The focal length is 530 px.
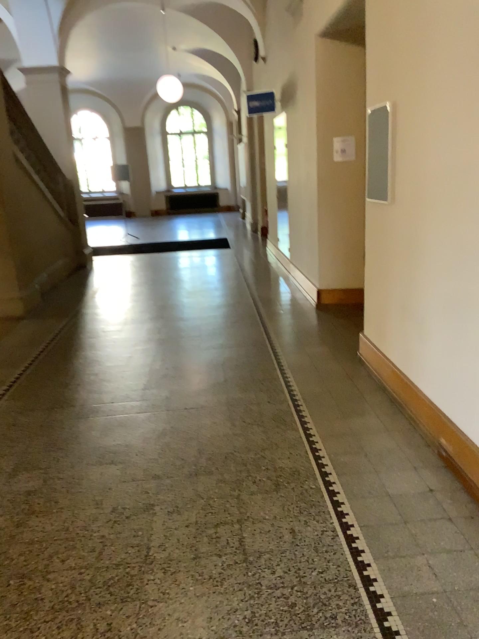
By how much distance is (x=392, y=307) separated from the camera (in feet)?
11.4

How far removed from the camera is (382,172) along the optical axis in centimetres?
339

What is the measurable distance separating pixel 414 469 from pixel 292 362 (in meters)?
1.68

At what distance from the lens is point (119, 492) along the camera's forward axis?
2625mm

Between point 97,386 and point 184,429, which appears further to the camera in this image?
point 97,386

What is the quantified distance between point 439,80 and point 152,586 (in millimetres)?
2538

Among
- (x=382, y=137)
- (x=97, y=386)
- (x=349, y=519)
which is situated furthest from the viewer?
(x=97, y=386)

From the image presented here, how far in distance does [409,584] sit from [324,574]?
307mm

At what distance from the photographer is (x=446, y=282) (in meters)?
2.60

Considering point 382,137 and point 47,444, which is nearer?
point 47,444

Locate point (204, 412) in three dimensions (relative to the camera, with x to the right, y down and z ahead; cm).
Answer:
(-22, 65, 346)

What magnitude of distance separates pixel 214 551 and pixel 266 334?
2881 millimetres

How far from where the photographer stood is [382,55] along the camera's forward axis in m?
3.33

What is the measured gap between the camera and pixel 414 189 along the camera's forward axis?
2.94 m

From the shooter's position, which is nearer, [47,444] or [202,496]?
[202,496]

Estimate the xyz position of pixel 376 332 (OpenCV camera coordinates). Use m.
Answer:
(0.97, 0.14, 3.72)

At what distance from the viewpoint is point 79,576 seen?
2080 mm

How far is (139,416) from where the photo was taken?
344 centimetres

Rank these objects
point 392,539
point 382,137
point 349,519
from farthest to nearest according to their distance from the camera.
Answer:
point 382,137 > point 349,519 > point 392,539

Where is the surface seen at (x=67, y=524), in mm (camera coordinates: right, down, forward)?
(-773, 956, 2398)

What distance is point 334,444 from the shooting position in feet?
9.71

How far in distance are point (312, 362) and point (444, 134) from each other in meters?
2.13

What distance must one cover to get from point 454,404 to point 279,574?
3.91ft
